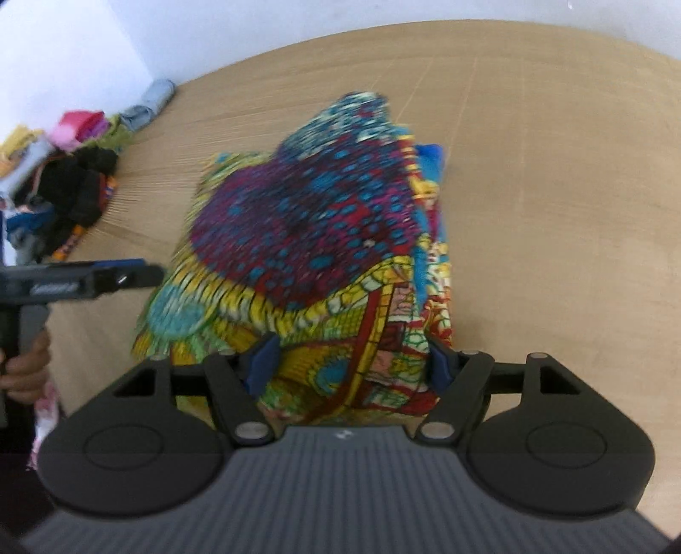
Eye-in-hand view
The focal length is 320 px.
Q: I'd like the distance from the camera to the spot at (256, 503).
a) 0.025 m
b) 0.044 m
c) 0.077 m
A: b
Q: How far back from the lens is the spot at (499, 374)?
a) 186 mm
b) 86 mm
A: b
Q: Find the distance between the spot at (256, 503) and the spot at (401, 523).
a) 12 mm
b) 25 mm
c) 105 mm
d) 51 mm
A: b
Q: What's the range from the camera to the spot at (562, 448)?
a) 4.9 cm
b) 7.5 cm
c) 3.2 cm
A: a
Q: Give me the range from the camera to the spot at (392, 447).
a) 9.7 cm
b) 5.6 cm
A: b
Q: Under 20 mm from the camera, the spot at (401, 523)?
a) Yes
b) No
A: b
